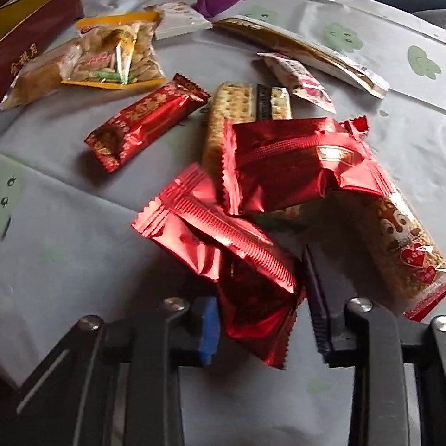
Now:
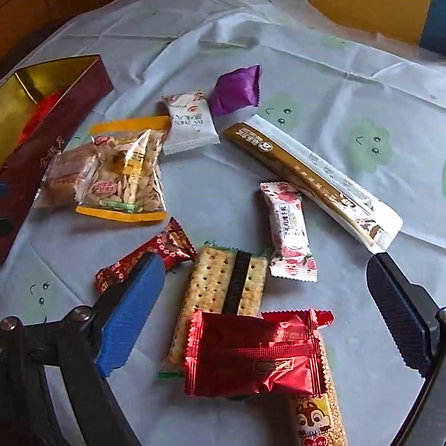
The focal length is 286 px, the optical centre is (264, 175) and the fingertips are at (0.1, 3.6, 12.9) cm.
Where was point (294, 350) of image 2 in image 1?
[349, 145]
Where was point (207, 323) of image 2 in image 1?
[243, 133]
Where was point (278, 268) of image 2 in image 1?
[302, 94]
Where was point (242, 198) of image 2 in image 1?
[241, 65]
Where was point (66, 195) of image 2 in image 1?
[46, 81]
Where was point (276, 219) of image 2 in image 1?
[284, 66]
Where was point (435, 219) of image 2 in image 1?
[413, 87]
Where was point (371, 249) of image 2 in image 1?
[374, 94]
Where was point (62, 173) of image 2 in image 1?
[41, 63]
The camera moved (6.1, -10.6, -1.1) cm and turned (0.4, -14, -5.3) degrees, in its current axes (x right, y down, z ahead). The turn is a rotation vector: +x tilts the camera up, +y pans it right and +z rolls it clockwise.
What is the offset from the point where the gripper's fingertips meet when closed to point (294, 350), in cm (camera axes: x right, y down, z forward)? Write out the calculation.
Same point in image 1: (349, 145)
Lens distortion: too large to triangulate
Depth by eye ≈ 13.4 cm
Right of the camera ≈ 1.6 cm
Down from the camera ≈ 9.6 cm
Offset = (right, down, depth) - fingertips = (1.6, 9.6, 13.4) - (0.1, 3.6, 12.9) = (1.5, 6.0, 0.5) cm
Would the fingertips close on that exact spot? no
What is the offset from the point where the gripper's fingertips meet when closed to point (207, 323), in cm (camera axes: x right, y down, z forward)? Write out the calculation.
Same point in image 1: (243, 133)
Lens distortion: too large to triangulate
Depth by eye ≈ 15.1 cm
Right of the camera ≈ -3.4 cm
Down from the camera ≈ 8.8 cm
Offset = (right, down, depth) - fingertips = (-3.4, 8.8, 15.1) - (0.1, 3.6, 12.9) = (-3.5, 5.2, 2.2) cm
Would the fingertips close on that exact spot? no
